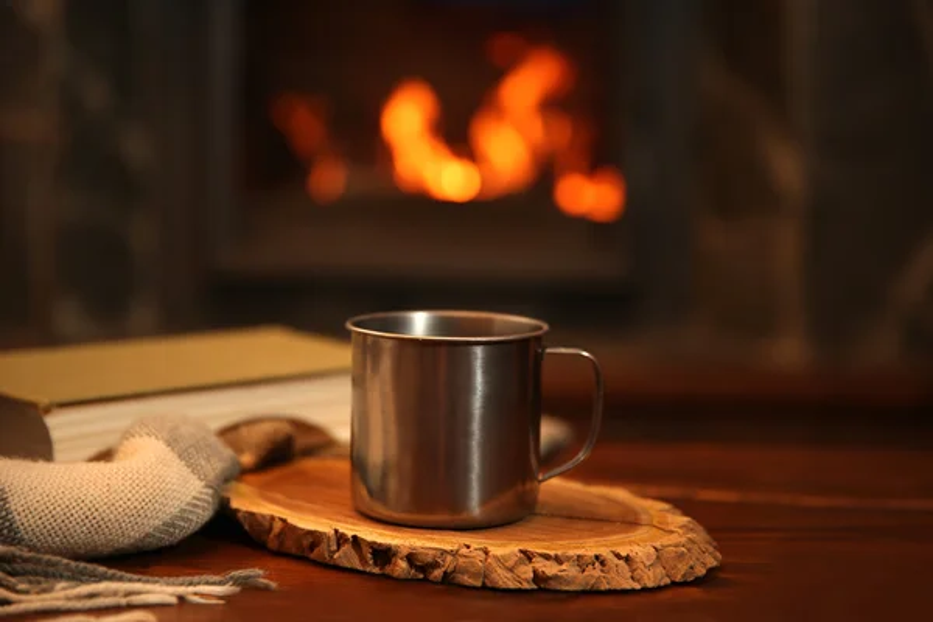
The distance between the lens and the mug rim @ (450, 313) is 815 millimetres.
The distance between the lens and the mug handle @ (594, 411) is 780 millimetres.
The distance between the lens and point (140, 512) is 734 millimetres.
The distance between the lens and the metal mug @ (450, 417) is 737 millimetres.
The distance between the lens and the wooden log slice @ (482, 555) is 708 millimetres.
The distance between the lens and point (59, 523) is 721 millimetres.
